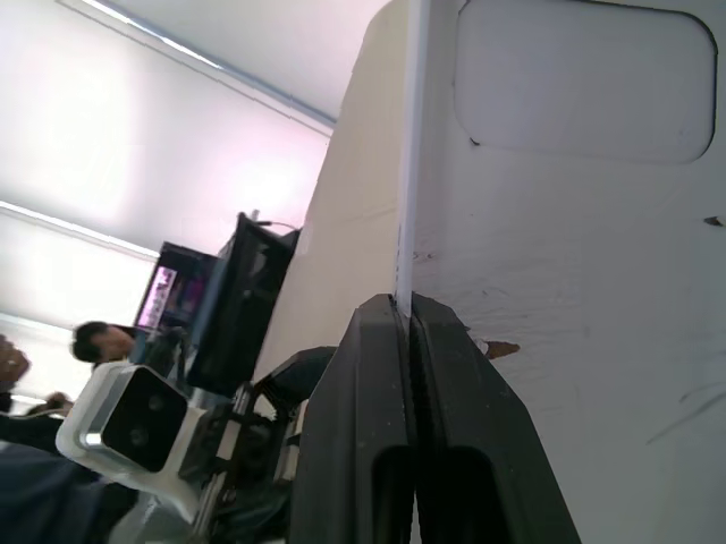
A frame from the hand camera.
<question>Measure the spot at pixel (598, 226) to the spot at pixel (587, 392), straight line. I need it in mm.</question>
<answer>45</answer>
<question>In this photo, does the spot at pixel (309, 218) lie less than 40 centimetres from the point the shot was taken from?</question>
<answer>no</answer>
